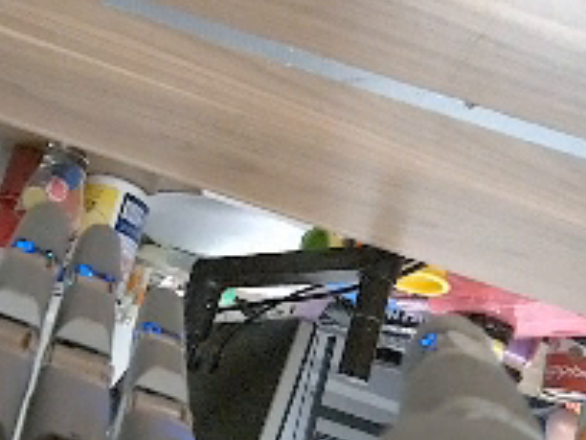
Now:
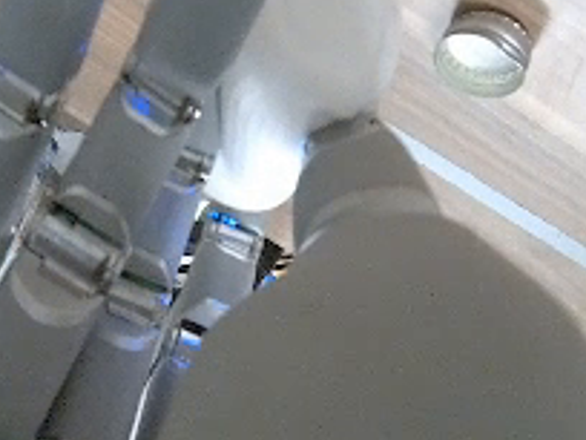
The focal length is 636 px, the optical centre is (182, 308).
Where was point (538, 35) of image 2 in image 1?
out of view
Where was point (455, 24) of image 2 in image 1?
out of view
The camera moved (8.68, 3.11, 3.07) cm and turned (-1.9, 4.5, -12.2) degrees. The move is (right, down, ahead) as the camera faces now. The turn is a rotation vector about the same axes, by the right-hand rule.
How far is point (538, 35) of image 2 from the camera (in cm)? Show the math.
Same point in image 1: out of view, so can't triangulate
Depth: about 26.7 cm
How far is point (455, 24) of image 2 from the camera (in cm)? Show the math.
Same point in image 1: out of view, so can't triangulate
Depth: about 27.3 cm
